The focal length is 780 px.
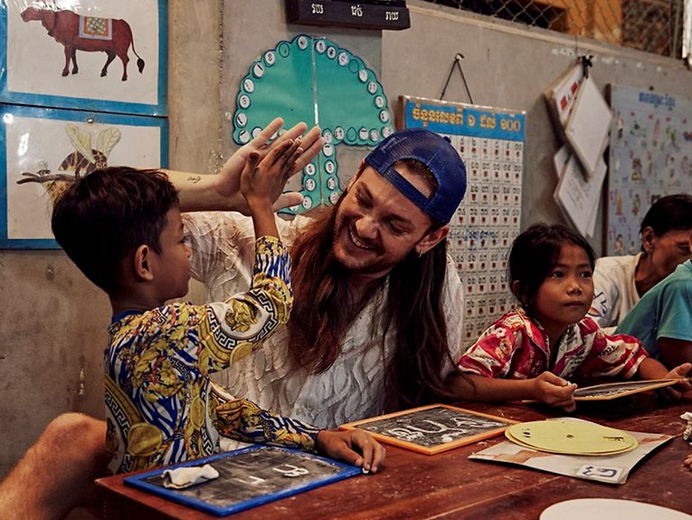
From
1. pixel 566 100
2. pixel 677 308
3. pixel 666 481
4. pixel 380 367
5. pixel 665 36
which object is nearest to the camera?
pixel 666 481

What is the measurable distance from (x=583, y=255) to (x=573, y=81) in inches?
77.1

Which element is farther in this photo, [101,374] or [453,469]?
[101,374]

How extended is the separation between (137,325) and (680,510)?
37.1 inches

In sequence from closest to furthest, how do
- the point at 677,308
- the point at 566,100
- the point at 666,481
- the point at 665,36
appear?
the point at 666,481, the point at 677,308, the point at 566,100, the point at 665,36

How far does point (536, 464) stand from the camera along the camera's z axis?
132 cm

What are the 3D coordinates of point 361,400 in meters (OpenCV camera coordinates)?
(0.04, 0.36, 1.98)

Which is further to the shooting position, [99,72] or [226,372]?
[99,72]

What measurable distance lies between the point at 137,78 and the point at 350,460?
5.37 feet

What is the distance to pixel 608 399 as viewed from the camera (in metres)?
1.74

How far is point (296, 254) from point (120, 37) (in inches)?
39.1

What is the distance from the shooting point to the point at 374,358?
6.54 feet

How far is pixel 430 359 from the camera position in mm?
1942

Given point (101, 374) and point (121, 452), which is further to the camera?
point (101, 374)

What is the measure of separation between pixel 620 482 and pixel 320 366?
83 centimetres

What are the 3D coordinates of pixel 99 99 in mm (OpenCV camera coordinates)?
(-762, -497, 2440)

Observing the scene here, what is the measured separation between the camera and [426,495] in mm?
1176

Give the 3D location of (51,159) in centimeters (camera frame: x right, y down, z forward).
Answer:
(-88, -30, 235)

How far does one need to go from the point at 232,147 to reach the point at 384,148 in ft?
2.99

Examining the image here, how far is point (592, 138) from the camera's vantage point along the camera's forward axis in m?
3.92

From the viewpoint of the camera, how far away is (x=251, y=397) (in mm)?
1947

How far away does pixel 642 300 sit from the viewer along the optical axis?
2.58m

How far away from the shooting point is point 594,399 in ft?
5.58
